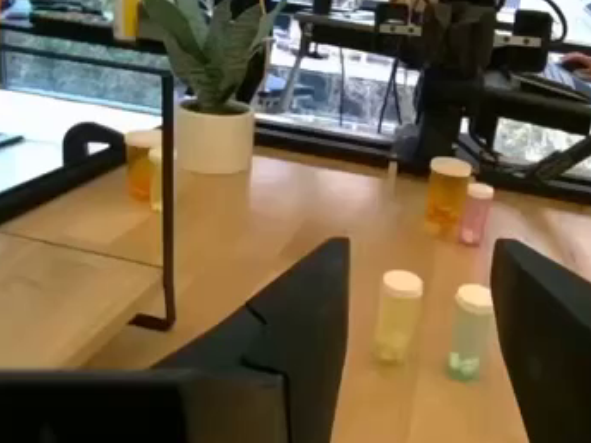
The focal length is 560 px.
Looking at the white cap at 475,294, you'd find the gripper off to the left in this shot.
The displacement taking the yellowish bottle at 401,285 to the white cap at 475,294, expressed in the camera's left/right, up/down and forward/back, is 4.9 centimetres to the right, 0.6 centimetres down and 0.0 centimetres forward.
